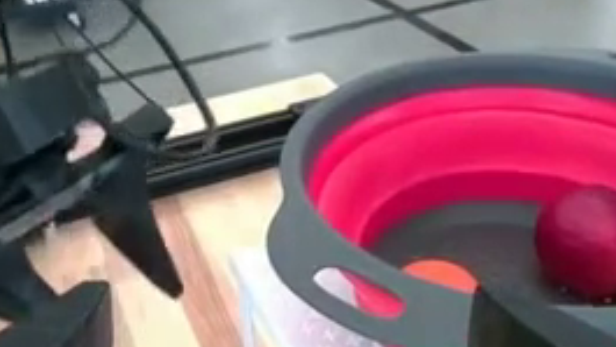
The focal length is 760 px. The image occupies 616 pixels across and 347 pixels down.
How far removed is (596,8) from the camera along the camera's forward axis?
3.38m

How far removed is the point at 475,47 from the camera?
308.7 cm

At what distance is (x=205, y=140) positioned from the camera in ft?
2.48

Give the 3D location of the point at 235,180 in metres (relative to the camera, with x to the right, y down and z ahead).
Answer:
(-0.072, 0.007, 0.730)

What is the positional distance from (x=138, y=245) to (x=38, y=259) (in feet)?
0.86

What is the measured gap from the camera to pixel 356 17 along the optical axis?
135.19 inches

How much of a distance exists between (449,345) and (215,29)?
3308 mm

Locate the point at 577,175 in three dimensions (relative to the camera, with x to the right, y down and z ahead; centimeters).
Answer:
(13.2, 0.1, 39.1)

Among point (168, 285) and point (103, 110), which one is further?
point (168, 285)

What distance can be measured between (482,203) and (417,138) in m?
0.05

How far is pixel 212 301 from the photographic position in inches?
22.79

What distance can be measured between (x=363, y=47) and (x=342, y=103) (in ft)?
9.29

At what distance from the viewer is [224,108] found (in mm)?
839

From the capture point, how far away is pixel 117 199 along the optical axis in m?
0.41

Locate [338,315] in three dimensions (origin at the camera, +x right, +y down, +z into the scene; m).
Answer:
(0.009, 0.046, 0.246)

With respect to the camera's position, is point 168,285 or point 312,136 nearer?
point 312,136

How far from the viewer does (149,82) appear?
116.88 inches

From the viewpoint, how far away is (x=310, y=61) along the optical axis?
9.990ft

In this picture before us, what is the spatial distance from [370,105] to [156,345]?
10.44 inches

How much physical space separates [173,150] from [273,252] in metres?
0.50
